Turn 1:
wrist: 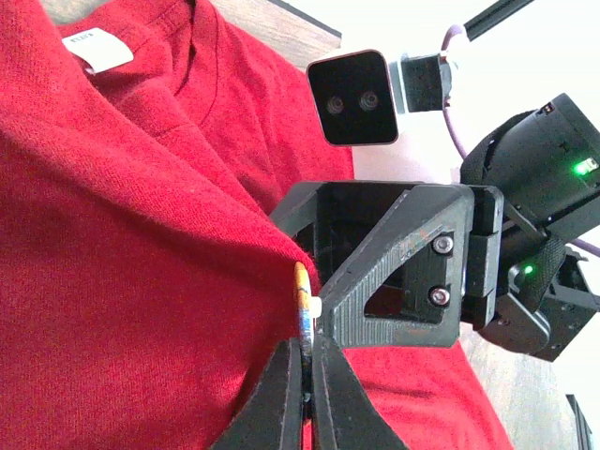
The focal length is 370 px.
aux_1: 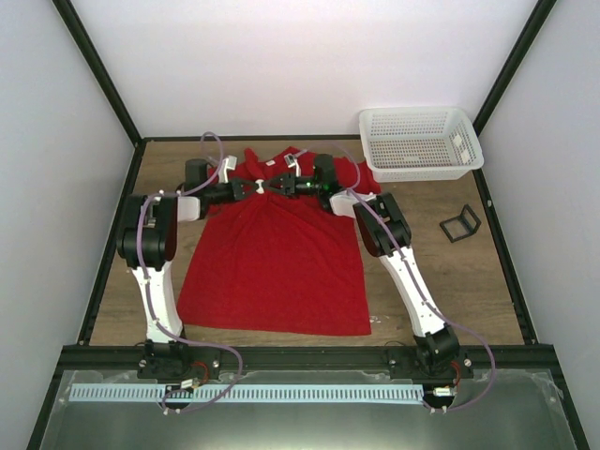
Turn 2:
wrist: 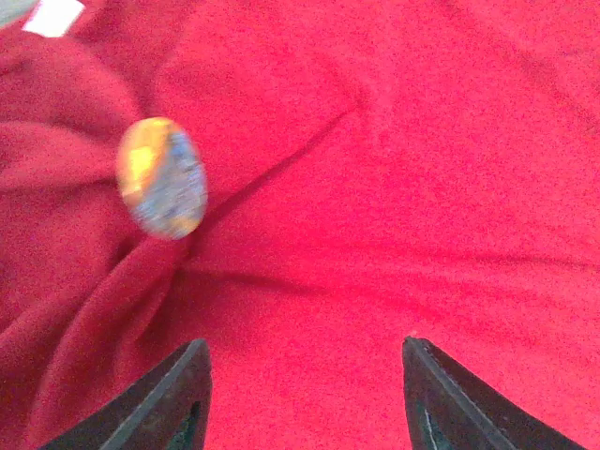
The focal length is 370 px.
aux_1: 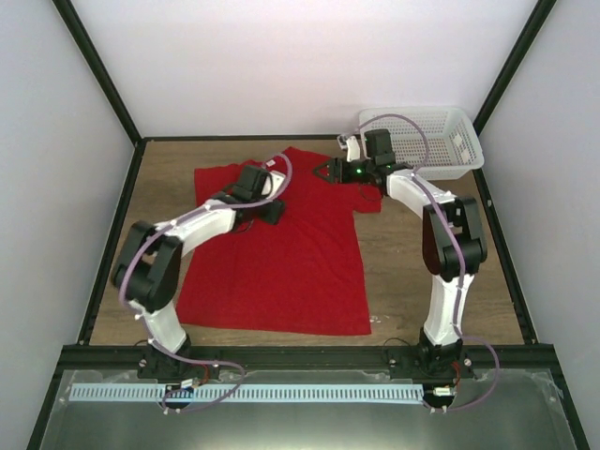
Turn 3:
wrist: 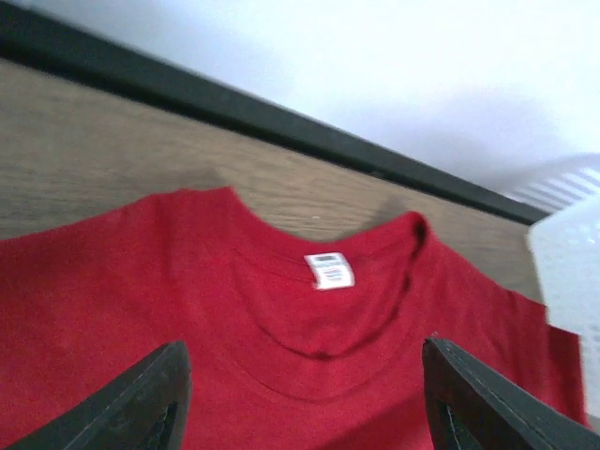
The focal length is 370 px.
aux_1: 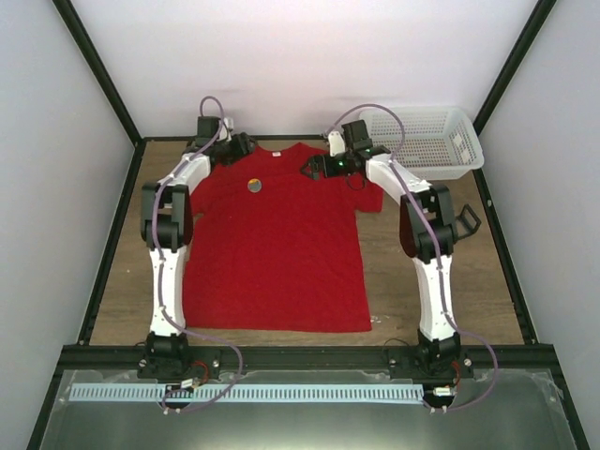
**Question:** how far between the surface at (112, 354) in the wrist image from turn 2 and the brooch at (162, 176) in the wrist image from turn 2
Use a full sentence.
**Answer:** A straight line from the surface at (112, 354) in the wrist image from turn 2 to the brooch at (162, 176) in the wrist image from turn 2 would be 9.5 cm long.

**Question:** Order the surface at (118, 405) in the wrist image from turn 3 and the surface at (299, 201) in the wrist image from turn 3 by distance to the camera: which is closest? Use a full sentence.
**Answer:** The nearer to the camera, of the surface at (118, 405) in the wrist image from turn 3 and the surface at (299, 201) in the wrist image from turn 3, is the surface at (118, 405) in the wrist image from turn 3.

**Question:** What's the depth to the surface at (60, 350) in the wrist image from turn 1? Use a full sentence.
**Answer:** The surface at (60, 350) in the wrist image from turn 1 has a depth from the camera of 12.6 cm.

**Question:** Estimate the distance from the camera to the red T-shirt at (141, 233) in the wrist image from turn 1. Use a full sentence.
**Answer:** The distance from the camera to the red T-shirt at (141, 233) in the wrist image from turn 1 comes out to 14.3 cm.

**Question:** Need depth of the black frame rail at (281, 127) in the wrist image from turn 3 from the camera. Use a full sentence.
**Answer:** The estimated depth of the black frame rail at (281, 127) in the wrist image from turn 3 from the camera is 24.1 cm.

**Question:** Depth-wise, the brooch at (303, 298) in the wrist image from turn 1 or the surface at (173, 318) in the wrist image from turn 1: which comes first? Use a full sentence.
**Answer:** Between the brooch at (303, 298) in the wrist image from turn 1 and the surface at (173, 318) in the wrist image from turn 1, the one more in the foreground is the brooch at (303, 298) in the wrist image from turn 1.

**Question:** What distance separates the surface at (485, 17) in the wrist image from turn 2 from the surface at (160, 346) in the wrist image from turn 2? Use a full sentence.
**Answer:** The surface at (485, 17) in the wrist image from turn 2 and the surface at (160, 346) in the wrist image from turn 2 sit about 25.9 cm from each other.

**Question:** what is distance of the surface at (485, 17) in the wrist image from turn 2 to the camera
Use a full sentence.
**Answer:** From where the picture was taken, the surface at (485, 17) in the wrist image from turn 2 is about 21.9 cm away.

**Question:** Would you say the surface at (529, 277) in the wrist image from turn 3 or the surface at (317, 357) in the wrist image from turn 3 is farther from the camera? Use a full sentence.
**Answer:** Of the two, the surface at (529, 277) in the wrist image from turn 3 and the surface at (317, 357) in the wrist image from turn 3, the farther is the surface at (529, 277) in the wrist image from turn 3.

